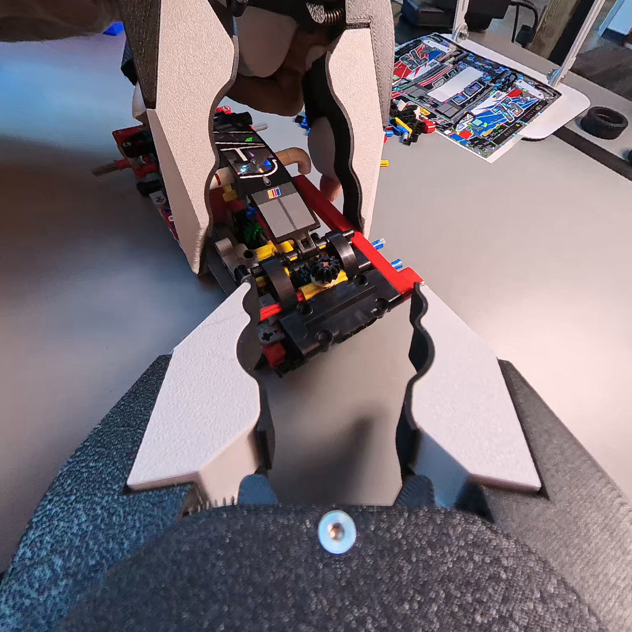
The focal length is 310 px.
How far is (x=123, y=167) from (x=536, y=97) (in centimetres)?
41.5

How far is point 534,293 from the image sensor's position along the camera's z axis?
0.207 m

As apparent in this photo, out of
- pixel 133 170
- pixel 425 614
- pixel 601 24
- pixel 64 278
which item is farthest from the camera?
pixel 601 24

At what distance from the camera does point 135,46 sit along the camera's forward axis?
0.111 m

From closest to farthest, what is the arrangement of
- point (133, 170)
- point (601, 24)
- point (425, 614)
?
point (425, 614) → point (133, 170) → point (601, 24)

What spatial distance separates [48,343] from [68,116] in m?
0.224

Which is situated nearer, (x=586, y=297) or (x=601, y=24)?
(x=586, y=297)

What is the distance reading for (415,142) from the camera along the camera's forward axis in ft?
0.964

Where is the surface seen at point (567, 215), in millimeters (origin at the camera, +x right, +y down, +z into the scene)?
(216, -86, 250)

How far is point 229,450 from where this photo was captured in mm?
67

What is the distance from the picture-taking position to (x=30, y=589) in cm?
5.0

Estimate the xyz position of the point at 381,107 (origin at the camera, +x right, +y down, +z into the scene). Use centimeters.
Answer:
(3.2, -10.1, 14.8)

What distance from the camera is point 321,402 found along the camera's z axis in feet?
0.545

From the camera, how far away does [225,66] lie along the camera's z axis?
122 millimetres

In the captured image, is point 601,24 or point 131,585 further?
point 601,24

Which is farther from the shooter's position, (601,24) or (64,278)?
(601,24)

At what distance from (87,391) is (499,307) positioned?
242 millimetres

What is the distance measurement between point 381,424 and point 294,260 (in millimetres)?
94

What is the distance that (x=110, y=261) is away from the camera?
209 mm

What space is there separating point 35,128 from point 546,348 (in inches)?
16.51

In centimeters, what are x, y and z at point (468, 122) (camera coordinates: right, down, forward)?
(16.1, -20.2, 31.3)

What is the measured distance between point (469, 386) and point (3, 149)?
14.16 inches

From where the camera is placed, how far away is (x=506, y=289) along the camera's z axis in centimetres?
20.8
